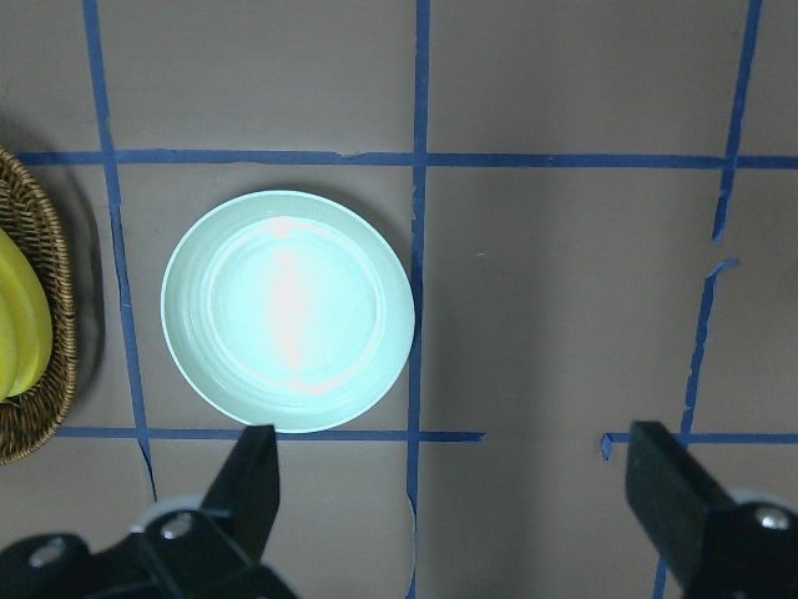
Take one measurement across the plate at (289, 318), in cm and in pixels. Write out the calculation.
Actual size ≈ 19.7 cm
Opposite edges: (163, 284), (412, 337)
Apparent size = √((412 - 163)² + (337 - 284)²) = 255 px
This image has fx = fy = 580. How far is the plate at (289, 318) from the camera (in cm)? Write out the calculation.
Depth = focal length · actual size / apparent size = 580 · 19.7 / 255 = 44.8 cm
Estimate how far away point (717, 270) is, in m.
0.470
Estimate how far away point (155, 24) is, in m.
0.418
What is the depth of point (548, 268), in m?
0.469
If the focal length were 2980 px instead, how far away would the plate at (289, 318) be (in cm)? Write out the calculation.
Depth = focal length · actual size / apparent size = 2980 · 19.7 / 255 = 230.2 cm
